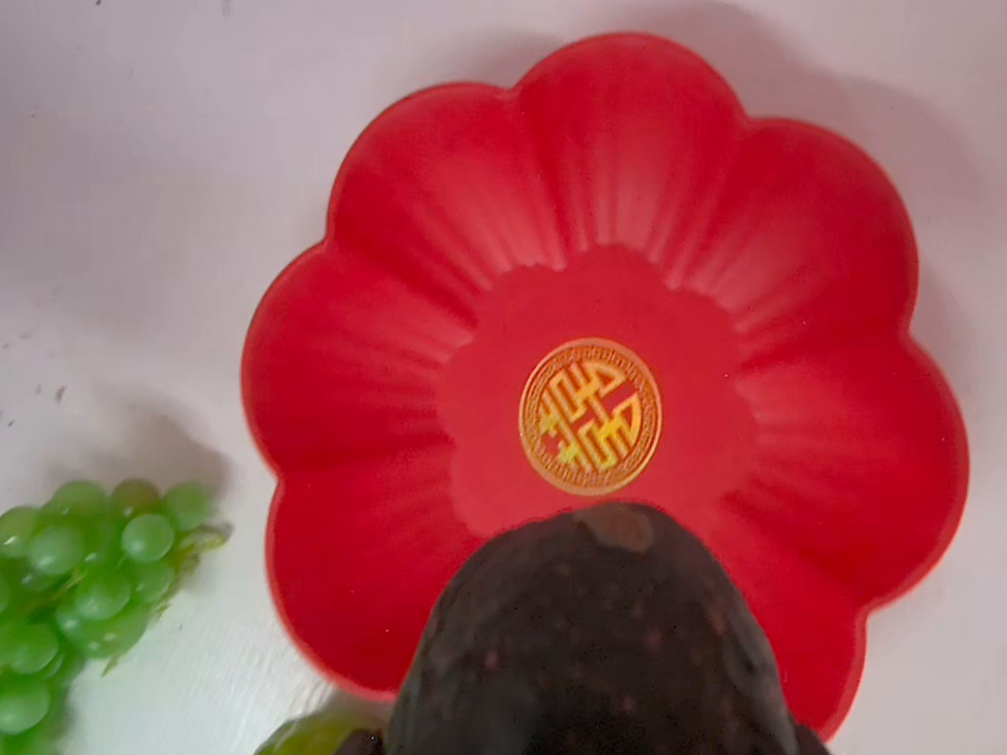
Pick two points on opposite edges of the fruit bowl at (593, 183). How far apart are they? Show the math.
Actual span ≈ 25.5 cm
Edges: (245, 340), (957, 405)
Span in the image = √((957 − 245)² + (405 − 340)²) = 715 px
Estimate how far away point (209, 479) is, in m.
0.315
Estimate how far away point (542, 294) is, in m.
0.301
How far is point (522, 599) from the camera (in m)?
0.074
